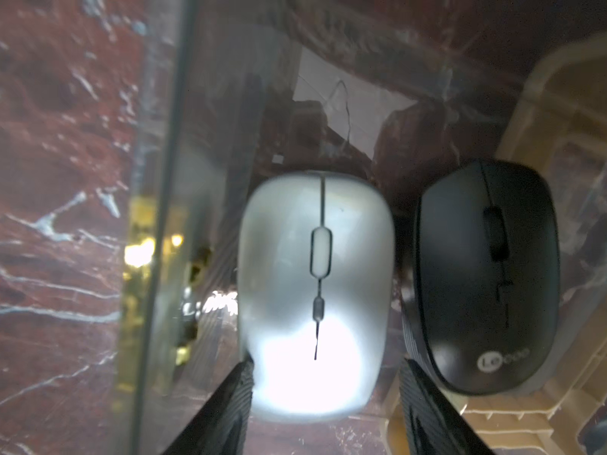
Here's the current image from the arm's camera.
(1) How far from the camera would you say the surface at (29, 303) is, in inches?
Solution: Roughly 4.2 inches.
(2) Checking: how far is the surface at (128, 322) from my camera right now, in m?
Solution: I'd say 0.115 metres.
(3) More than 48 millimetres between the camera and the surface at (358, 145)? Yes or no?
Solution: yes
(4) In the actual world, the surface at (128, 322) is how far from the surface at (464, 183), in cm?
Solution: Approximately 14.6 centimetres.
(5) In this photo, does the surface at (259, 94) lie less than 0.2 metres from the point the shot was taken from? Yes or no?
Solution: yes
